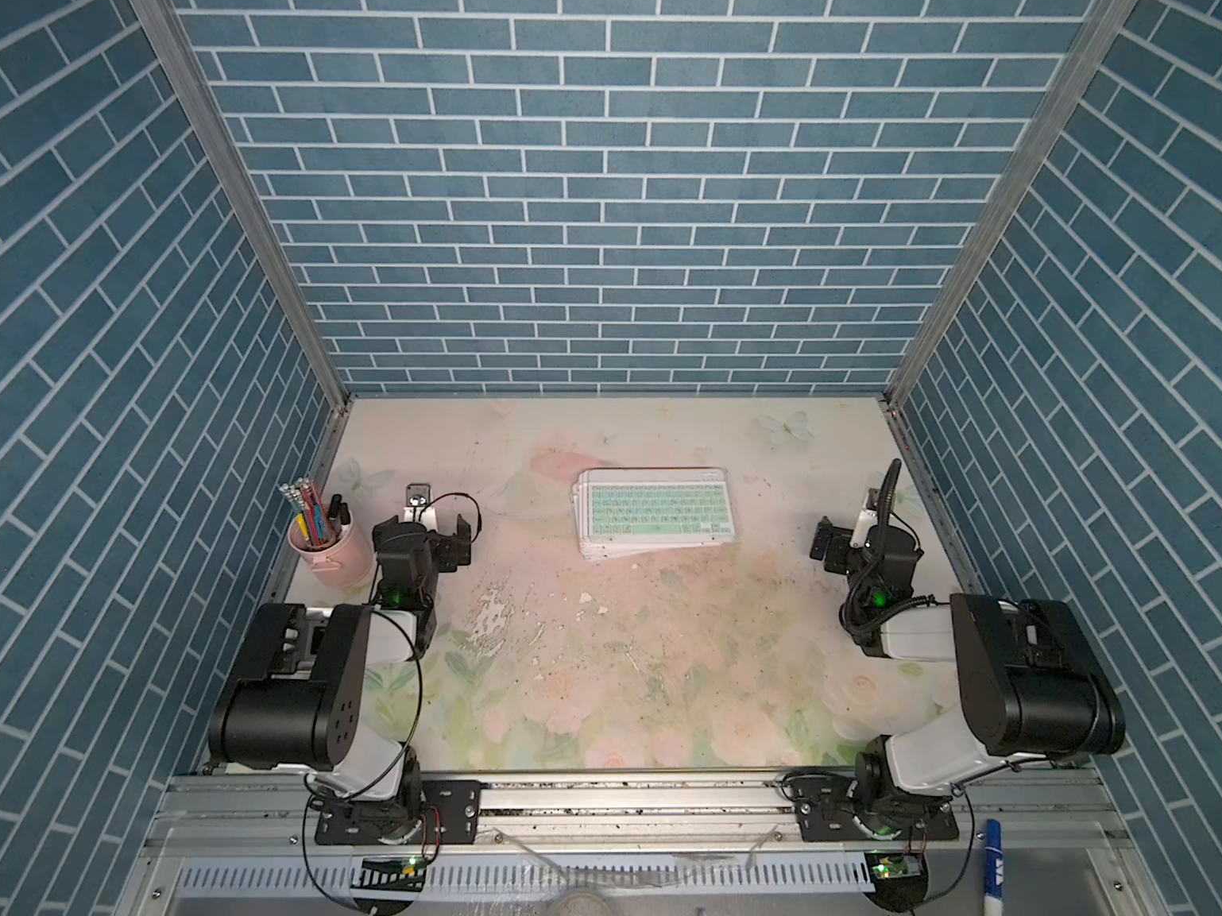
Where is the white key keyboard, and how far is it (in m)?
(591, 551), 0.986 m
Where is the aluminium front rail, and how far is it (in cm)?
(1061, 813), 77.3 cm
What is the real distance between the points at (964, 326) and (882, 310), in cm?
14.2
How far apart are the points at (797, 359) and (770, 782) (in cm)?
78.2
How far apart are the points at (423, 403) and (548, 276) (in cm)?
40.1
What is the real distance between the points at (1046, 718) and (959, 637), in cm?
8.2
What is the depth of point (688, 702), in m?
0.846
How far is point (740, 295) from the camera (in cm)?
107.9
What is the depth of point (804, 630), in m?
0.922
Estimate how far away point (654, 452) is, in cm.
115.2
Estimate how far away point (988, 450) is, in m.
0.994
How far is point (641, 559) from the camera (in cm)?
99.3
